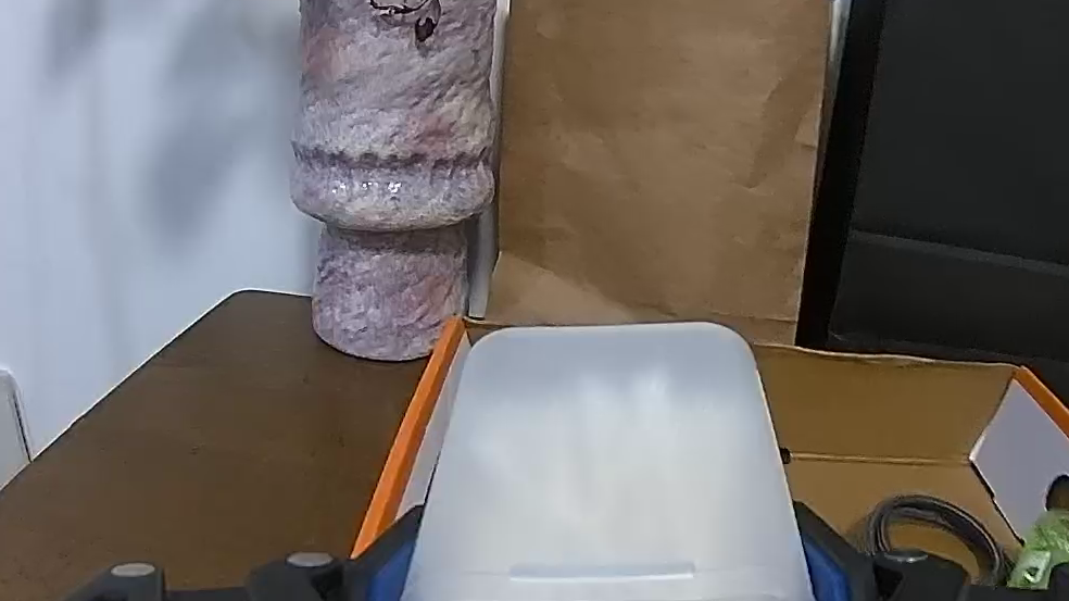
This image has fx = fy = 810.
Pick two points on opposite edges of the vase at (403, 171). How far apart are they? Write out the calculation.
Physical size ≈ 12.7 cm
Edge pixels: (292, 169), (492, 173)
Size in the image = √((492 - 292)² + (173 - 169)²) = 200 px
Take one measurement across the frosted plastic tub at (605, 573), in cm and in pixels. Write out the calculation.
Physical size ≈ 5.5 cm
Edge pixels: (418, 540), (799, 541)
Size in the image = √((799 - 418)² + (541 - 540)²) = 381 px
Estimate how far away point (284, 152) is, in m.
0.591
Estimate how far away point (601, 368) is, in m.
0.147
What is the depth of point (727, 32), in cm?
47.2
